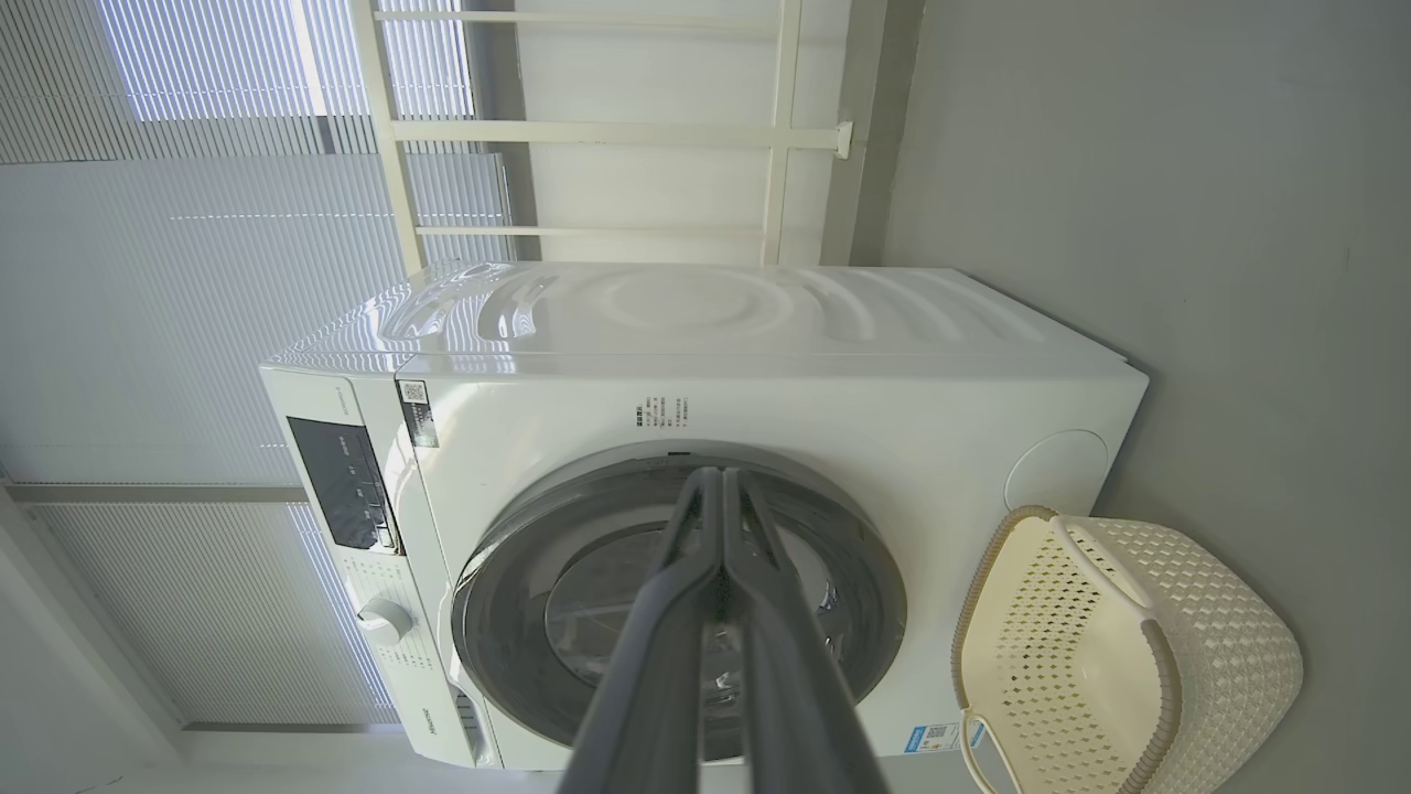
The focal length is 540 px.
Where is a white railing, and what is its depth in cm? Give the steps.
Pixel: (394, 130)
Edge pixels: (376, 136), (851, 126)
Apparent size = √((851 - 376)² + (136 - 126)²) = 475 px
Real size ≈ 89.0 cm
Depth = focal length · real size / apparent size = 540 · 89.0 / 475 = 101.2 cm
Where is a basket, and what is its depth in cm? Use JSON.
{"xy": [1129, 663], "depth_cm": 53.0}
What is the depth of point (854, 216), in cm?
102.1
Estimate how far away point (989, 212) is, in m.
0.747
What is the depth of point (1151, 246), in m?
0.488
